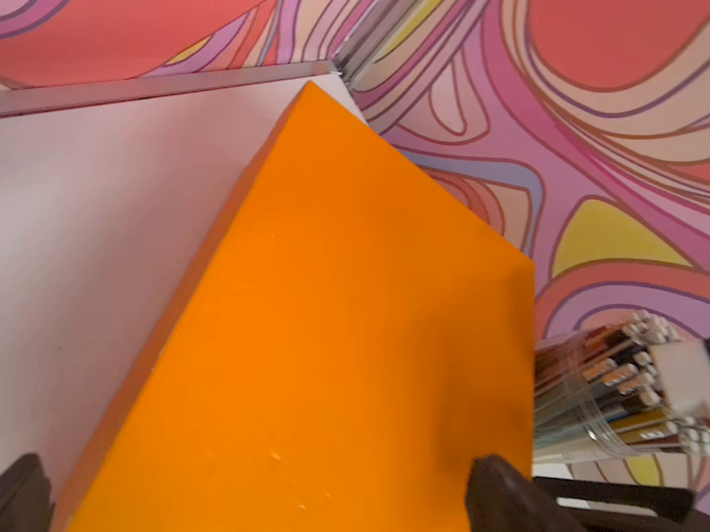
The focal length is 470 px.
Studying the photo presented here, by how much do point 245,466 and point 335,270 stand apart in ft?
0.403

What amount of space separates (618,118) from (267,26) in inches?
13.66

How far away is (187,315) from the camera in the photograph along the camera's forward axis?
0.232 metres

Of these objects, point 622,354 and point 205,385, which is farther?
point 622,354

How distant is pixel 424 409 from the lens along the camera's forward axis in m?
0.315

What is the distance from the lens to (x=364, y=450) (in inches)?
10.91

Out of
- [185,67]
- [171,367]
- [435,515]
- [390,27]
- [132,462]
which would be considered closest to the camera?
[132,462]

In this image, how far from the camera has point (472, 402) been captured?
1.129 feet

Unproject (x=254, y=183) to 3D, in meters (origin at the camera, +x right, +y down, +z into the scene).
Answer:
(-0.066, -0.050, 0.290)

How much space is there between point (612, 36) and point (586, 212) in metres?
0.157

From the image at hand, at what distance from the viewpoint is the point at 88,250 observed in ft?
1.034

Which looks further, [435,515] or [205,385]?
[435,515]

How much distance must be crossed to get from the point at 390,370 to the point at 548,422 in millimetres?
151

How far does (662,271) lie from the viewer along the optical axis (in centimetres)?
50.8

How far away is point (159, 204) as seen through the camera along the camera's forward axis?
0.366 meters

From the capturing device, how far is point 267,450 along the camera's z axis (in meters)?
0.239

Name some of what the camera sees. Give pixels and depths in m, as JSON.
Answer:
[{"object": "orange lid", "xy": [307, 349], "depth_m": 0.273}]

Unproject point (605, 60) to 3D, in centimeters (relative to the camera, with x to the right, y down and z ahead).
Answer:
(22.1, -17.9, 47.3)
